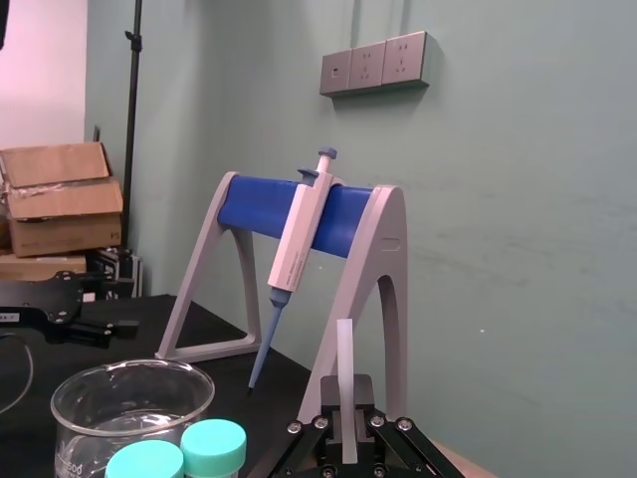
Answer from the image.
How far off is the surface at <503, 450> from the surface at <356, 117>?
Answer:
About 69.4 cm, straight-line.
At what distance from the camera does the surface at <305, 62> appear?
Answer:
Estimated at 97.0 cm.
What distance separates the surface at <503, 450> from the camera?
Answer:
Roughly 64.2 cm.
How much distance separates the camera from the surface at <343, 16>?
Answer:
The depth is 87.7 cm.
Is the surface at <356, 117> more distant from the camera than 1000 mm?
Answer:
No
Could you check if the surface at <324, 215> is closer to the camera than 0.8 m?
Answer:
Yes
